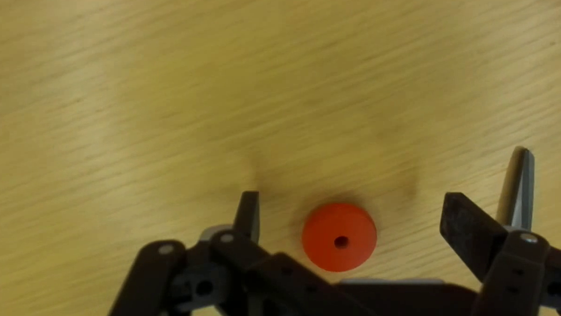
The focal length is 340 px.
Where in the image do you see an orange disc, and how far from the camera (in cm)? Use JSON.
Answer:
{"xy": [338, 237], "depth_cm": 17.7}

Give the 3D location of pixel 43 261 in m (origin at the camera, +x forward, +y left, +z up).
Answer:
(0.179, 0.122, -0.053)

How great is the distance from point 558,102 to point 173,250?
0.183 metres

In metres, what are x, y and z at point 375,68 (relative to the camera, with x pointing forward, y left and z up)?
(0.154, -0.043, 0.041)

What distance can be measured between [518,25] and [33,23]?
0.681 ft

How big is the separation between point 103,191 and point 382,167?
5.39 inches

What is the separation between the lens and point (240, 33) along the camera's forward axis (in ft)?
0.483

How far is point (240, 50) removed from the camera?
149mm

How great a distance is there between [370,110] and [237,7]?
0.244 ft

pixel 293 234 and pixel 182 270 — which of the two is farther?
pixel 293 234

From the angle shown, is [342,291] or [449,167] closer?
[342,291]

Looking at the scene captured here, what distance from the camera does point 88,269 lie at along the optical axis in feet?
0.596

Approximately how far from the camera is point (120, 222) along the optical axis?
17.4 centimetres

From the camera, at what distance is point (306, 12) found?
0.477 feet

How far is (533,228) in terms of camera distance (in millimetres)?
183

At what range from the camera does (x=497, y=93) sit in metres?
0.159

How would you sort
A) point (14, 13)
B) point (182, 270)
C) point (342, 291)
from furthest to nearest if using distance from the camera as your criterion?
point (14, 13) → point (182, 270) → point (342, 291)

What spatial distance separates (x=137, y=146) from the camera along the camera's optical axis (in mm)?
162
